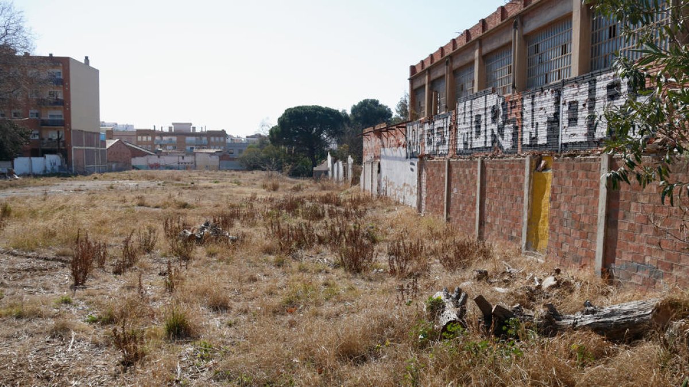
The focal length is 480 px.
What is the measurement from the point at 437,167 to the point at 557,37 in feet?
16.1

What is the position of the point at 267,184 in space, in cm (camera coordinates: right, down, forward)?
(-538, -60, 3331)

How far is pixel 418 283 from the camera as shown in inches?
292

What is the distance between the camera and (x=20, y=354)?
495cm

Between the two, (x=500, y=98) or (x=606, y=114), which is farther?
(x=500, y=98)

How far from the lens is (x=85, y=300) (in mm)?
6980

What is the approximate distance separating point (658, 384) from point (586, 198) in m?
4.10

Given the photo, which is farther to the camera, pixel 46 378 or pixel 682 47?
pixel 46 378

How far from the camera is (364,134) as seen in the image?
2831cm

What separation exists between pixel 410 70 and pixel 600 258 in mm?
18853

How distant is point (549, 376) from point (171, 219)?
36.8 feet

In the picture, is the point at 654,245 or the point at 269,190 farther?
the point at 269,190

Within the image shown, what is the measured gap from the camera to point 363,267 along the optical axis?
8703 mm

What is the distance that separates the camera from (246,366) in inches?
187

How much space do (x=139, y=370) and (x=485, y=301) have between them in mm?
3515

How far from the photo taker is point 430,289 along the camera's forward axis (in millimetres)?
6969

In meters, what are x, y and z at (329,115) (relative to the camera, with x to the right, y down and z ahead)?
(-1.77, -9.43, 57.69)

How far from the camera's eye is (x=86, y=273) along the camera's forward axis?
8.04 meters

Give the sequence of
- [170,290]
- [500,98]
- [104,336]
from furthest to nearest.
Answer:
[500,98] → [170,290] → [104,336]

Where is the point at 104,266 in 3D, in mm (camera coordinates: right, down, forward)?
(-4545, 1394, 9062)

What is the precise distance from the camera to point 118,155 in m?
72.4

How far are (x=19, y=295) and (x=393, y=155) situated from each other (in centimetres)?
1605

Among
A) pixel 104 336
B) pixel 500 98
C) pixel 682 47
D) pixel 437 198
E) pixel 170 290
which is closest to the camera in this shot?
pixel 682 47
